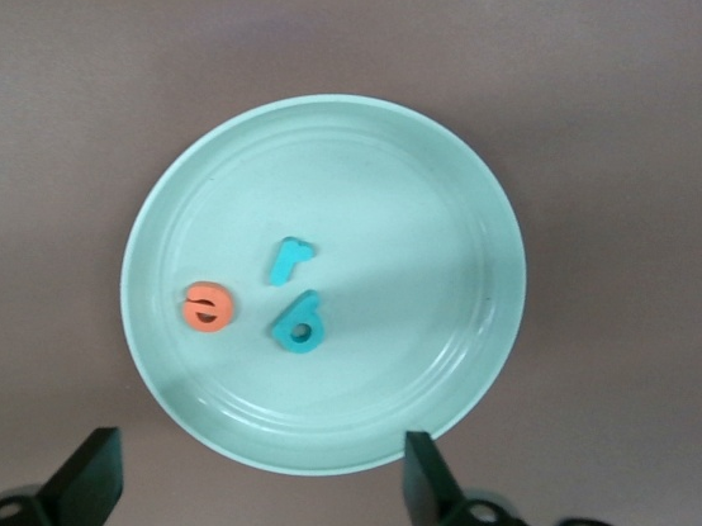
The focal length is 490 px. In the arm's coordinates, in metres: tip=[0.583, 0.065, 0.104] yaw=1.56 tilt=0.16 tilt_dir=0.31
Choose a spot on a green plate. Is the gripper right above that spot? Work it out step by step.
Green plate: at (423, 250)
Where the gripper would land: (267, 325)
Offset right in the image ≈ 0.083 m
Offset up in the image ≈ 0.040 m
Image right, in the arm's axes = (cos(yaw), sin(yaw)) = (cos(1.56), sin(1.56)) = (0.011, 1.000)
Image up, in the arm's axes = (-sin(yaw), cos(yaw)) = (-1.000, 0.011)
Move = offset right × image right + offset up × image up = 0.083 × (0.011, 1.000) + 0.040 × (-1.000, 0.011) = (-0.039, 0.083) m
Target = tip + move = (0.583, 0.065) + (-0.039, 0.083) = (0.544, 0.148) m
Length of the move = √((-0.039)² + 0.083²) = 0.092 m
Lined up (within 0.02 m)? 0.092 ≥ 0.02, so no
